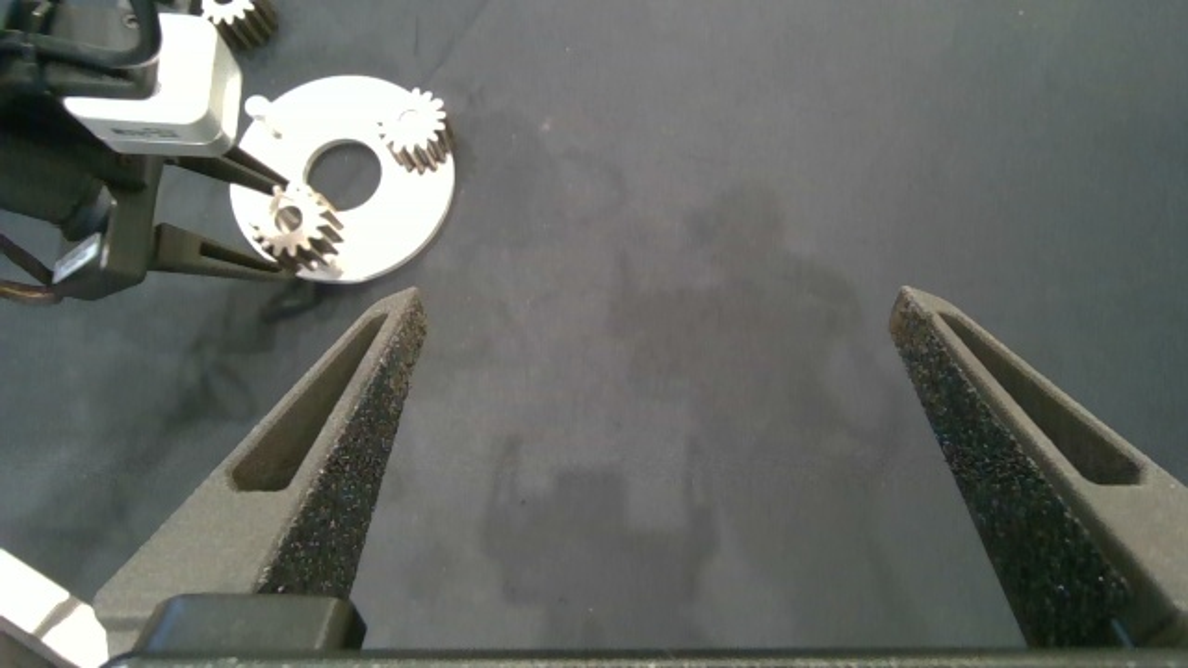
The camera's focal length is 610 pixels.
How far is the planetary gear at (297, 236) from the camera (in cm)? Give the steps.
Physical size ≈ 4.8 cm
Opposite edges: (280, 264), (323, 197)
Size in pixels = √((323 - 280)² + (264 - 197)²) = 80 px
Depth = focal length · physical size / size in pixels = 610 · 4.8 / 80 = 36.6 cm
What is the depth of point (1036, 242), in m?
0.382
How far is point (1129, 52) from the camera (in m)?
0.412
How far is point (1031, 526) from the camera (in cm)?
8.3
